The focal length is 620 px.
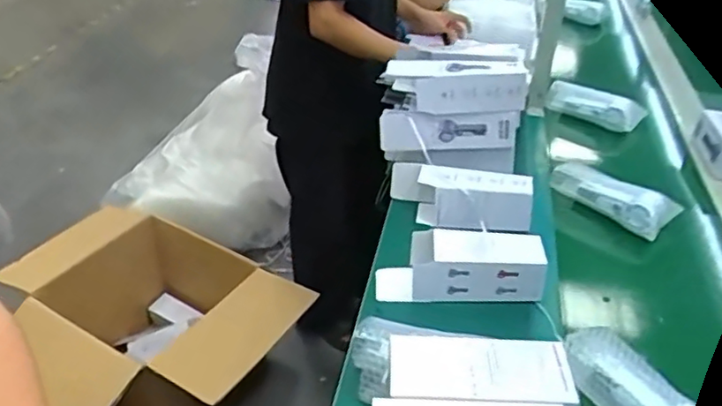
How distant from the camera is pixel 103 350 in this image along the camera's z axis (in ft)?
4.484

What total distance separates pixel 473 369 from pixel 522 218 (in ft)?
1.922

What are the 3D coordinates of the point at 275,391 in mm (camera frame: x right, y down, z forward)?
(-248, 549, 1803)

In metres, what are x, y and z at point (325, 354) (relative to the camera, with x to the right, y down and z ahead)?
(-0.109, 0.463, 1.891)

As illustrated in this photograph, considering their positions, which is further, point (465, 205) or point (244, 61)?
point (244, 61)

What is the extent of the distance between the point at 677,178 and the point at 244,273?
109.9 cm

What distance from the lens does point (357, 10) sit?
1449 mm

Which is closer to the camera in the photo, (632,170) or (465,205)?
(465,205)

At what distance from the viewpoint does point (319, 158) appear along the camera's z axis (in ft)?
4.899

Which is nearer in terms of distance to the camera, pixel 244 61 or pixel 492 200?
pixel 492 200

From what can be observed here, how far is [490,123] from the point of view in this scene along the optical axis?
1169 millimetres

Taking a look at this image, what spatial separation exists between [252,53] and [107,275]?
1.025 m

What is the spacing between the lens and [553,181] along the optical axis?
1235 mm

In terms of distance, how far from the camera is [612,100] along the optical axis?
147.4cm

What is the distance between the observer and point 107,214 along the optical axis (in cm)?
202.2

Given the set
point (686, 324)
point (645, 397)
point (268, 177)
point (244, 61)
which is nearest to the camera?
point (645, 397)

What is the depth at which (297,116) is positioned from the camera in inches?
56.00

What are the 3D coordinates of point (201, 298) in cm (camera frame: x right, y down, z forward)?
(-47.2, 28.3, 183.2)

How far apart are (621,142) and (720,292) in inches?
20.92

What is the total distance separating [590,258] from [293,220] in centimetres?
84.5

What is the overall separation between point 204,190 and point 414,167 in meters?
1.250

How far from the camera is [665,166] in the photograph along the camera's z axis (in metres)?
1.384

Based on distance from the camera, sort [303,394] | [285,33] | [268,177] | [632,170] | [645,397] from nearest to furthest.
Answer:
[645,397], [285,33], [632,170], [303,394], [268,177]
